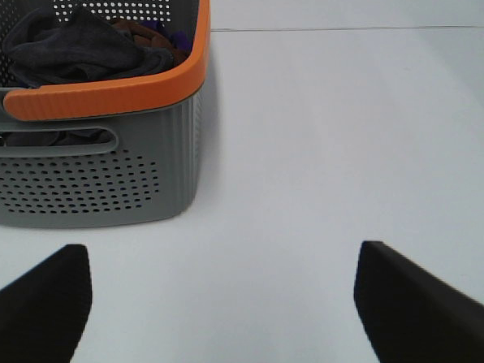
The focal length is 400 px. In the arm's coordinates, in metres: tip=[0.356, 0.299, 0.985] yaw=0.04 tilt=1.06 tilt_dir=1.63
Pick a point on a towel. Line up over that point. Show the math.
Towel: at (70, 49)
Going straight down, the gripper lands: below the picture
Gap right in the picture ≈ -0.169 m
Gap up in the picture ≈ 0.331 m
Picture right, in the arm's axes = (cos(yaw), sin(yaw)) = (cos(0.04), sin(0.04)) = (0.999, 0.040)
Picture up, in the arm's axes = (-sin(yaw), cos(yaw)) = (-0.040, 0.999)
Move = gap right · picture right + gap up · picture up = -0.169 · (0.999, 0.040) + 0.331 · (-0.040, 0.999) = (-0.182, 0.324) m
Target = tip + move = (0.356, 0.299) + (-0.182, 0.324) = (0.174, 0.623) m
Distance to move = √((-0.182)² + 0.324²) = 0.372 m
Lined up before the move (within 0.02 m)? 0.372 ≥ 0.02, so no
